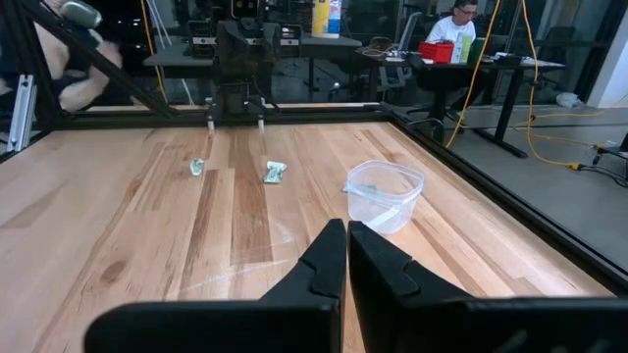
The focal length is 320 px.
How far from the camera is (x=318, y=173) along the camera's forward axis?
52.3 cm

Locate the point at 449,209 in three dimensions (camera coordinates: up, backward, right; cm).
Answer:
(-4.4, -43.7, 17.9)

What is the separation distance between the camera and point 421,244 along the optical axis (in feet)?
1.205

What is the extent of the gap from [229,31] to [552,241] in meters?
0.527

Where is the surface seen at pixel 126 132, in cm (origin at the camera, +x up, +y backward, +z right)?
(8.9, -62.9, -38.6)

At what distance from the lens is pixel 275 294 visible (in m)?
0.059

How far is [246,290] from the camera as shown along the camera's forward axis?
0.296 m

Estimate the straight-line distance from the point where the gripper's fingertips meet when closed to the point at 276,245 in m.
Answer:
0.260

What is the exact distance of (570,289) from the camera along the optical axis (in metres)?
0.311

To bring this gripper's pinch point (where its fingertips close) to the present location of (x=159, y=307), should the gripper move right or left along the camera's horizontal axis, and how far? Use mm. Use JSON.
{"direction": "left", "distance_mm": 28}

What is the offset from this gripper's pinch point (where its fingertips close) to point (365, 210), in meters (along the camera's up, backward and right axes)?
(-0.021, -0.274, 0.044)

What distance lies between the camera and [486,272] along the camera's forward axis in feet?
1.086

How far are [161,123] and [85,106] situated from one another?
0.628 feet

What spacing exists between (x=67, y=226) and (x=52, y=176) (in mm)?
152

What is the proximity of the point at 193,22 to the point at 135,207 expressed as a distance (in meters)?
0.297

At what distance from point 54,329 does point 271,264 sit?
18.2 cm

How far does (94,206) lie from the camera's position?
40.5 cm

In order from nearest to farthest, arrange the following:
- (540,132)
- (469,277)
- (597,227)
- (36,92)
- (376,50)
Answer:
(469,277)
(36,92)
(597,227)
(376,50)
(540,132)

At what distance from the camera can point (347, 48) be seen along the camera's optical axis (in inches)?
47.17

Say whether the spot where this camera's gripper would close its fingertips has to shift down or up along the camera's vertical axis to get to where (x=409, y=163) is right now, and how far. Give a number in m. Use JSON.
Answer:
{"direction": "up", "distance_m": 0.044}

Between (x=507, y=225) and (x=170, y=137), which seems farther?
(x=170, y=137)

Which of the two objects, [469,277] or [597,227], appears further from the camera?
[597,227]

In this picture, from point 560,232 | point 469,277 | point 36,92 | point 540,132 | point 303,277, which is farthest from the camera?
point 540,132

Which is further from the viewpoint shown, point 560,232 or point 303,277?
point 560,232

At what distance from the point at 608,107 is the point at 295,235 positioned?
16.208ft

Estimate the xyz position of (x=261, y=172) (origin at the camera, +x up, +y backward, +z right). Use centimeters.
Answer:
(0.9, -51.3, -9.4)

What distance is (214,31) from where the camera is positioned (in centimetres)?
50.3
